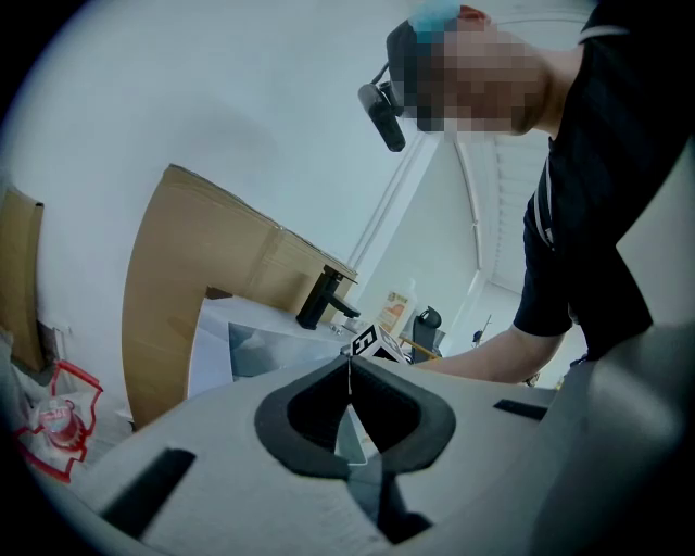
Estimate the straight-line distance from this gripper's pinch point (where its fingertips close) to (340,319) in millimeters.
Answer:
508

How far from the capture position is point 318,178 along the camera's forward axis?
0.429 meters

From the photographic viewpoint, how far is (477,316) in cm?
336.2

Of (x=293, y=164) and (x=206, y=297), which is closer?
(x=206, y=297)

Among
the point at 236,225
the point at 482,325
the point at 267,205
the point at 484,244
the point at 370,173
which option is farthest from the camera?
the point at 482,325

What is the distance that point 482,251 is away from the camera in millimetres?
2866

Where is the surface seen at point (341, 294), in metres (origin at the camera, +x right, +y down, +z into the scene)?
(-0.020, 0.066, 0.567)

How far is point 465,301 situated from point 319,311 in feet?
13.426

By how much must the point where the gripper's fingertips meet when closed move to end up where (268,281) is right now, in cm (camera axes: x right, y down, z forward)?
(-21.5, -3.8, 29.7)

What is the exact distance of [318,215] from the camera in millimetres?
469

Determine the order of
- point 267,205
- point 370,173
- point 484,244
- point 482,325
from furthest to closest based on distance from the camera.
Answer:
point 482,325 > point 484,244 > point 370,173 > point 267,205

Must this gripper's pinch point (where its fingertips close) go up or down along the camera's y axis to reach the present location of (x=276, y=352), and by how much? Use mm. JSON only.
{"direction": "down", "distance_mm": 117}

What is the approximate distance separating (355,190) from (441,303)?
2.219 m

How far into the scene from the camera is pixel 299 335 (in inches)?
14.14

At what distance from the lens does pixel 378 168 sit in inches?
21.35

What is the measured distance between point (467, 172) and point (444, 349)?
3617mm

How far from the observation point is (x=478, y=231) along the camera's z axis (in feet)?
7.803

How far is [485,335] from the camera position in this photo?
10.149ft

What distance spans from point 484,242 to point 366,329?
143.24 inches

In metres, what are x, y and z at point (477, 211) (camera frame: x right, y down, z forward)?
(1.991, -0.995, 2.026)

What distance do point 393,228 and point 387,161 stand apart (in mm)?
271

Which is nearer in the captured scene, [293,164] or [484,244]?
[293,164]

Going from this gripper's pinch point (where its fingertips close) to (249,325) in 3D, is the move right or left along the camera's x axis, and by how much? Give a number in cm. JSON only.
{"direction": "left", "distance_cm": 19.7}

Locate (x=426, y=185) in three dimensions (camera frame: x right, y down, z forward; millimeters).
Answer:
(642, -741, 1157)

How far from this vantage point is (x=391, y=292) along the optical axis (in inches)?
20.38

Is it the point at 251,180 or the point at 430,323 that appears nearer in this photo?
the point at 251,180

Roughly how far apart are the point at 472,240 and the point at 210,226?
3.330 meters
